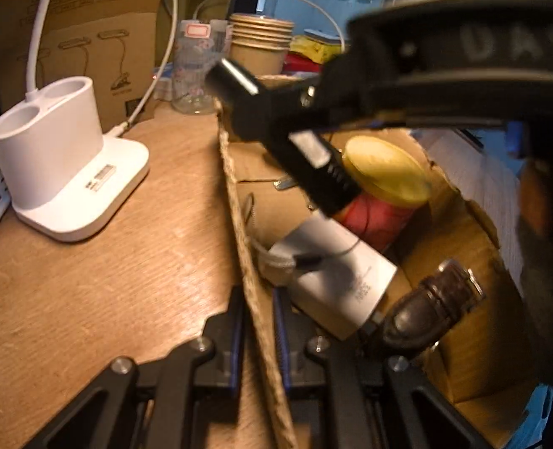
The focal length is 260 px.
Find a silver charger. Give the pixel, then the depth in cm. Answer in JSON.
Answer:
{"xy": [342, 279], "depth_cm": 11.6}

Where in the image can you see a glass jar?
(195, 77)

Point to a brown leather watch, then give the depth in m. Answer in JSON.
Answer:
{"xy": [435, 300], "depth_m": 0.076}

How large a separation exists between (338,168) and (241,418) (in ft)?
0.382

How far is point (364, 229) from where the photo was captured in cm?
13.5

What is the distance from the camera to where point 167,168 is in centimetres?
18.7

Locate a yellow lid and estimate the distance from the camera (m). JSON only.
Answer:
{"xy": [384, 170], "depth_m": 0.125}

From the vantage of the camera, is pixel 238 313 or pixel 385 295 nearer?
pixel 238 313

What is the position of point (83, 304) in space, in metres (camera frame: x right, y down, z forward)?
(-0.102, 0.043, 0.105)

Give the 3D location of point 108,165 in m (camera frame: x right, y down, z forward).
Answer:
(-0.123, -0.045, 0.158)

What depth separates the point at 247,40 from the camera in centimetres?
21.8

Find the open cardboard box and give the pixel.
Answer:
(241, 220)

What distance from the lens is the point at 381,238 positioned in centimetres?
13.7

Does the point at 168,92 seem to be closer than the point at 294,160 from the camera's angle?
No

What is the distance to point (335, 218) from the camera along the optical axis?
149 mm

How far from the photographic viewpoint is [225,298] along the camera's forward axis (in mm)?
130

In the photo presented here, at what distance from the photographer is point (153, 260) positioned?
0.439 ft

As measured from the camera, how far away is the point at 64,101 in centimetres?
10.8

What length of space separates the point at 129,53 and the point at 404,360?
0.281m

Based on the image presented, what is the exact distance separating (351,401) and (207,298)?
0.308 ft

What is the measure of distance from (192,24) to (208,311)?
0.778ft

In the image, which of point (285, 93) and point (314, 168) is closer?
point (285, 93)

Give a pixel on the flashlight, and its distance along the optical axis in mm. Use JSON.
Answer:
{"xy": [332, 185], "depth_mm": 97}
